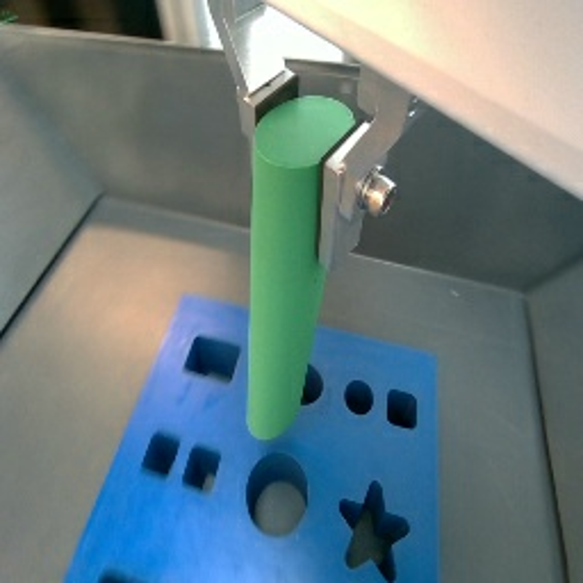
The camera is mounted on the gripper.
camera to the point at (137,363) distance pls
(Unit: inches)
roughly 14.3 in

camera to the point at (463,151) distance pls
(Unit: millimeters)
roughly 339 mm

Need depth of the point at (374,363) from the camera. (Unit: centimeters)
roughly 29.6 cm

